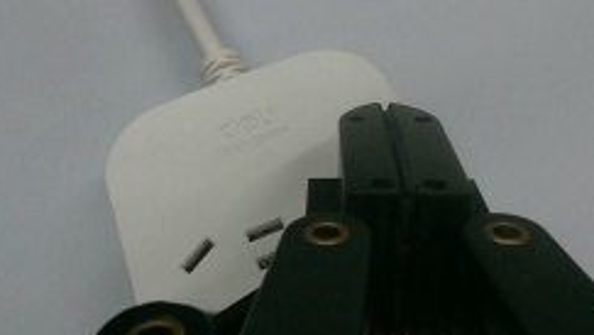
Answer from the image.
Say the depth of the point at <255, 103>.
Roughly 5 inches.
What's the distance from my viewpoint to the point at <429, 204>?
I'd estimate 3 inches.
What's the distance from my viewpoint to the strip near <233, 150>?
5 inches.
